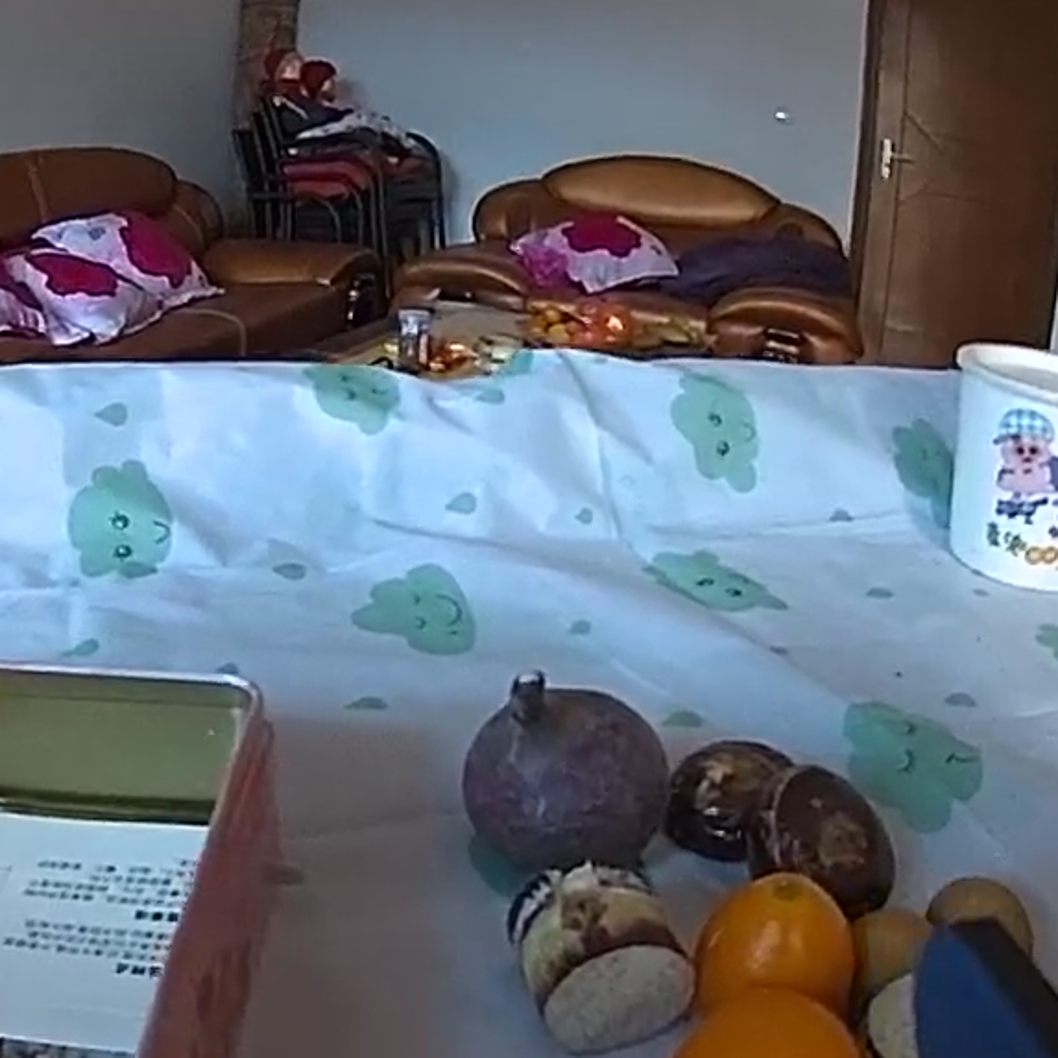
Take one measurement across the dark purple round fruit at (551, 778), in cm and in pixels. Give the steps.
True span ≈ 4.9 cm
Edges: (466, 753), (661, 810)
Span in pixels = √((661 - 466)² + (810 - 753)²) = 203 px
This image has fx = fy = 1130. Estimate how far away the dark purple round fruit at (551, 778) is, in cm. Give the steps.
Depth = focal length · true span / span in pixels = 1130 · 4.9 / 203 = 27.3 cm
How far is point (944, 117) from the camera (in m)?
3.809
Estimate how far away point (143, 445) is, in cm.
47.5
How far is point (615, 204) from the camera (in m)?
3.912
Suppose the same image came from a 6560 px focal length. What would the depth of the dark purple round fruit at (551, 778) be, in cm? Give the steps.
Depth = focal length · true span / span in pixels = 6560 · 4.9 / 203 = 158.3 cm
